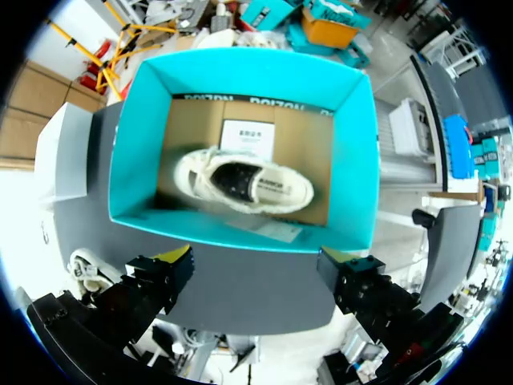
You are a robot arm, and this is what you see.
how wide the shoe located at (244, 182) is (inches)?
Around 3.4 inches

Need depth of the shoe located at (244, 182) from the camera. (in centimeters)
Around 28.2 centimeters

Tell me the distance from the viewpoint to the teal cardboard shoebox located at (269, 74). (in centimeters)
Around 24.9 centimeters

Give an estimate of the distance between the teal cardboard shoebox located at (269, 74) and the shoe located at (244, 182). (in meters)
Around 0.199 meters

